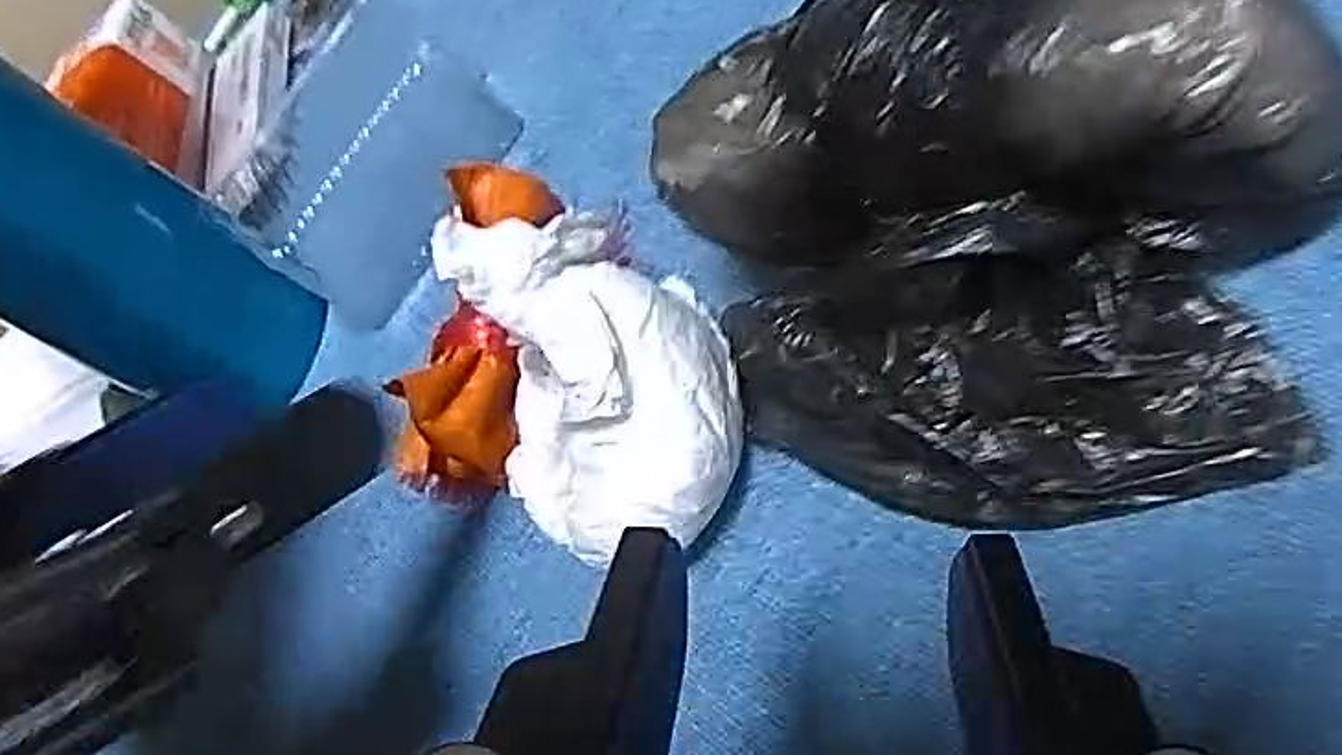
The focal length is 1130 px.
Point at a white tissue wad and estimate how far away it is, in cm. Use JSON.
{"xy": [626, 411], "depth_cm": 18.8}
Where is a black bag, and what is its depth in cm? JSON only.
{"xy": [1006, 162], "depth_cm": 16.6}
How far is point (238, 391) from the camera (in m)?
0.305
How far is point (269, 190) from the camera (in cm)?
36.9
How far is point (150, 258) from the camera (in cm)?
27.6
